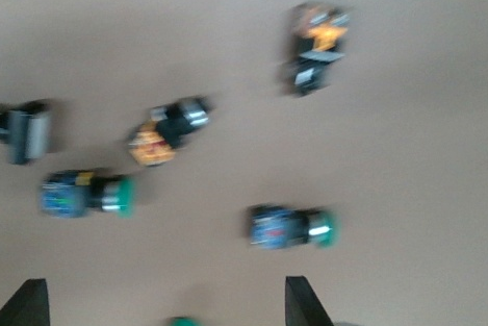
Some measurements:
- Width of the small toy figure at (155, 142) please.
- 4 cm
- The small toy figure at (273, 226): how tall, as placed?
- 3 cm
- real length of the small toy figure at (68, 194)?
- 8 cm
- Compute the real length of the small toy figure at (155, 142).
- 8 cm
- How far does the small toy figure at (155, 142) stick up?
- 3 cm
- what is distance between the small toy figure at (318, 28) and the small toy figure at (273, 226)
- 19 cm
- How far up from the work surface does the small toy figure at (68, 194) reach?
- 3 cm
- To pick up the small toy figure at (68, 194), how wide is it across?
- 4 cm
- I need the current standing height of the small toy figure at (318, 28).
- 3 cm
